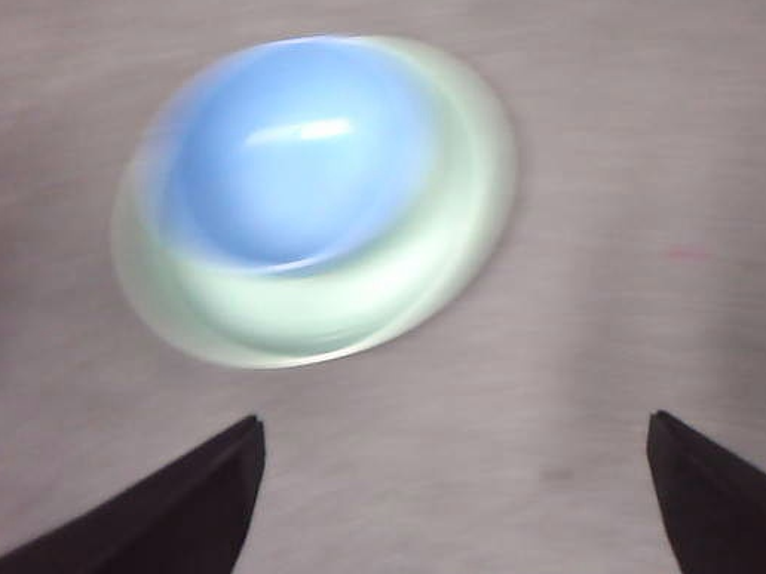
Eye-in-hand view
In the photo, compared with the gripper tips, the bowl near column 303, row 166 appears higher.
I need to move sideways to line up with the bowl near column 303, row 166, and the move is 9 centimeters left.
